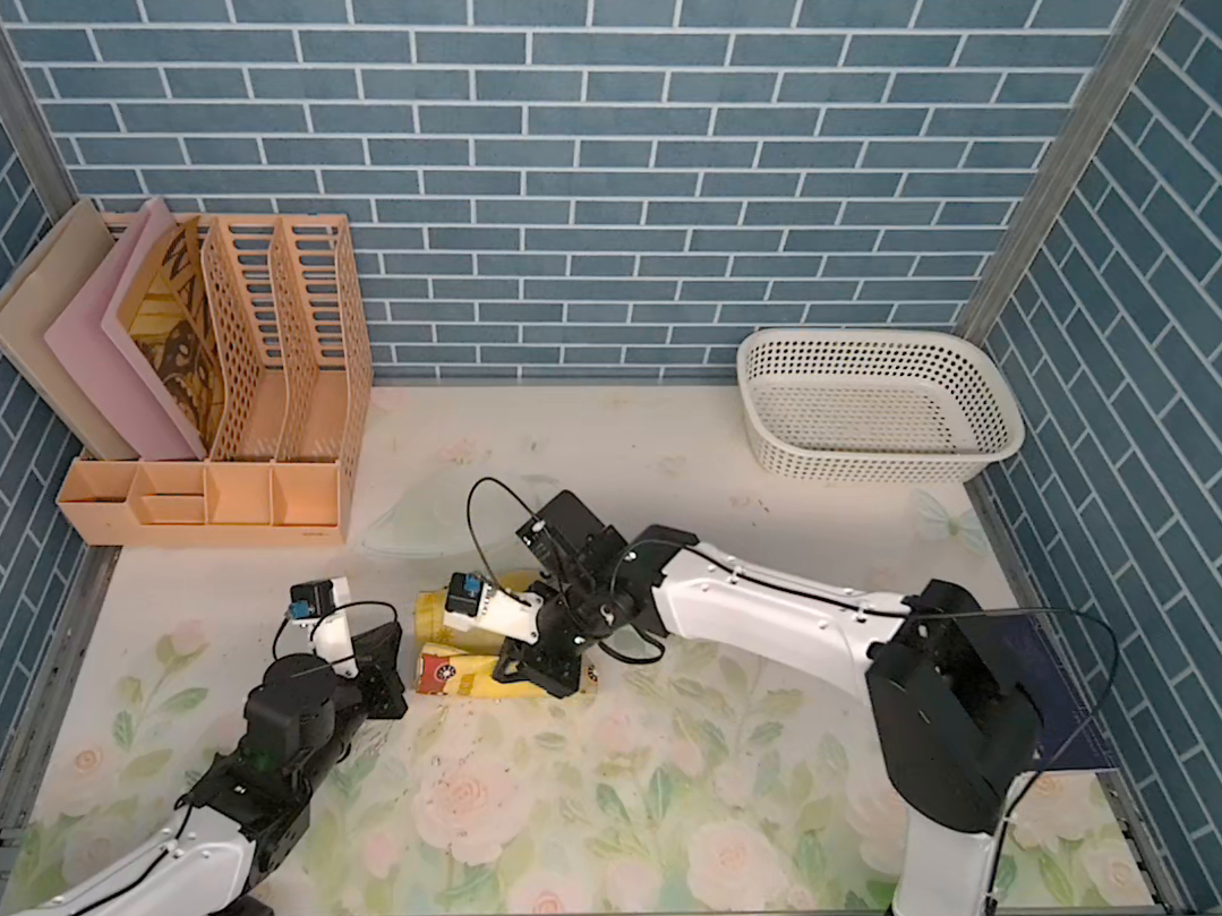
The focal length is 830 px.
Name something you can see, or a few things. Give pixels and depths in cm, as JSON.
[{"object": "yellow black patterned book", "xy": [170, 313], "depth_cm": 100.6}, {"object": "white perforated plastic basket", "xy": [822, 409], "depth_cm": 120.0}, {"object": "orange plastic file organizer", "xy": [288, 460], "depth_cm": 108.3}, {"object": "pink board", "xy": [88, 334], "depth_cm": 92.2}, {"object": "beige board", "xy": [19, 320], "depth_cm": 88.3}]
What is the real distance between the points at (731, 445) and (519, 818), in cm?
58.0
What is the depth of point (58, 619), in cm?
103.3
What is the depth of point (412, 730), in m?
0.904
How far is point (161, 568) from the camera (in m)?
1.038
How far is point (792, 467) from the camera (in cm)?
108.4
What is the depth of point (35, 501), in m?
0.987
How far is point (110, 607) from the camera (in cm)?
100.1
